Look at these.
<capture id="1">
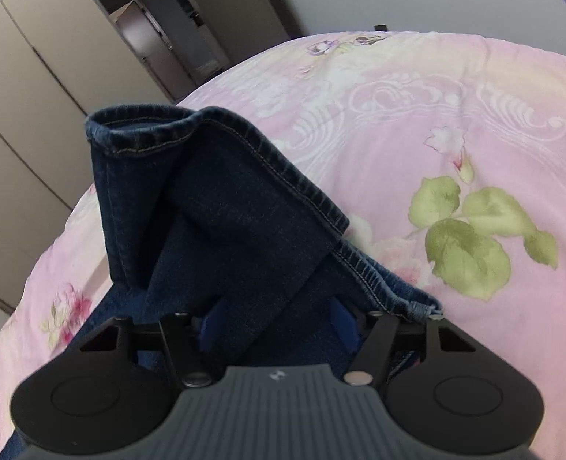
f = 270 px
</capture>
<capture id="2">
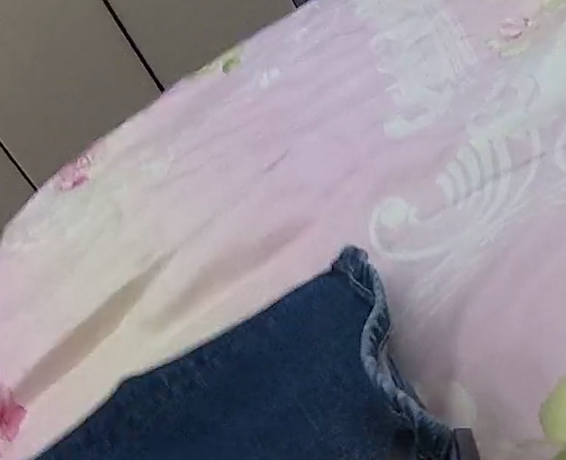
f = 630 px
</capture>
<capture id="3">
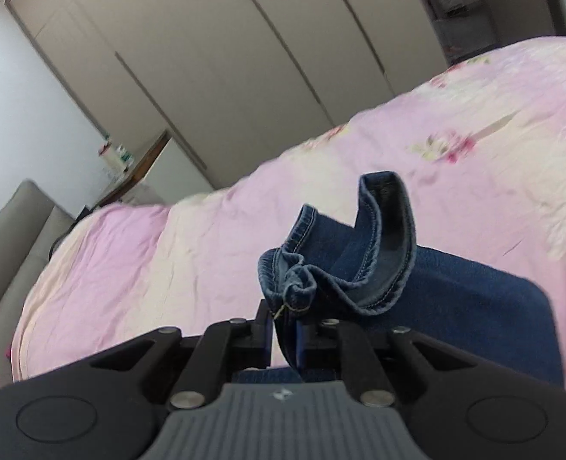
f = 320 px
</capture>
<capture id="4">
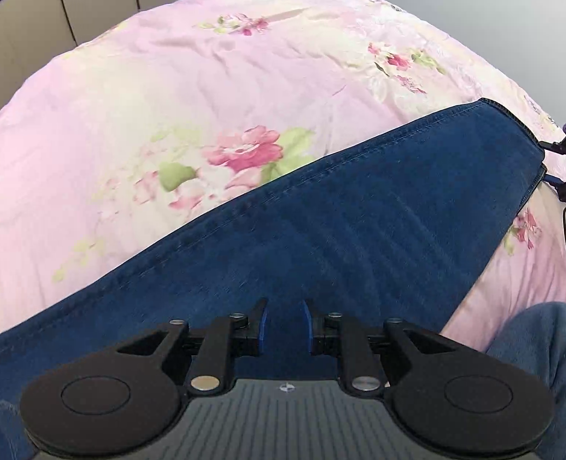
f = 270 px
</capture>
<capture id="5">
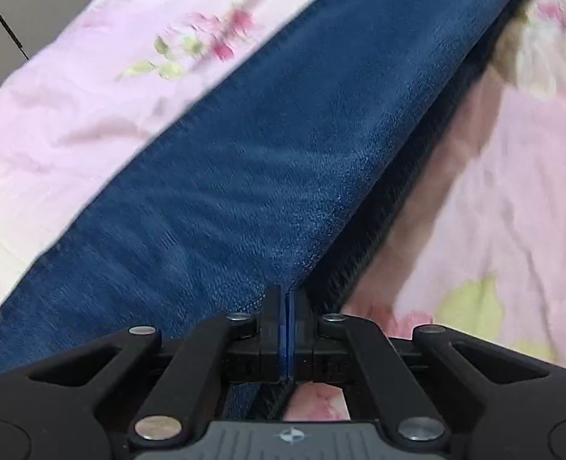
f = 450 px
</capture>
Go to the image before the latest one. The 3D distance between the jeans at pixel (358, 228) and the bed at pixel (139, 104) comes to 11.8 inches.
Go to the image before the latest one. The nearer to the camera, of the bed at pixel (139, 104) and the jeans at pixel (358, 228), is the jeans.
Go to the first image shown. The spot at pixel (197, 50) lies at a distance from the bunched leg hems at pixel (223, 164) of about 167.8 inches.
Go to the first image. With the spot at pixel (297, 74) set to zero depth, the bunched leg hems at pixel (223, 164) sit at -8.4 inches.
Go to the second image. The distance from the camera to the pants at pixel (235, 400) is 9.4 inches.
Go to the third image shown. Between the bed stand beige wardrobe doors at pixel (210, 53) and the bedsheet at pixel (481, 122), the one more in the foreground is the bedsheet.
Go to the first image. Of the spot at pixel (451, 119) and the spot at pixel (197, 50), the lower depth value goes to the spot at pixel (451, 119).
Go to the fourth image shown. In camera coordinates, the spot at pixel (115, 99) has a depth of 11.5 inches.
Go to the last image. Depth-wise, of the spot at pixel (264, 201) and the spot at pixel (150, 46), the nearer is the spot at pixel (264, 201).
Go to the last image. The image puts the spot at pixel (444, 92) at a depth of 9.5 inches.
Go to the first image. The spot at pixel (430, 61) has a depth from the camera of 9.9 inches.
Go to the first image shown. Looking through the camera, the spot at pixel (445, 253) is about 5.2 inches away.
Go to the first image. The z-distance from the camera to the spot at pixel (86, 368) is 1.9 inches.
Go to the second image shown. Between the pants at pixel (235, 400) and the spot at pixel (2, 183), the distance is 60.5 inches.
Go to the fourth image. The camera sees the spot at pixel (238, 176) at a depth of 9.9 inches.
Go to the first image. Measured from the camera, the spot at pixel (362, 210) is 7.0 inches away.
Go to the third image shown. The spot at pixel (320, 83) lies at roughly 65.6 inches from the camera.
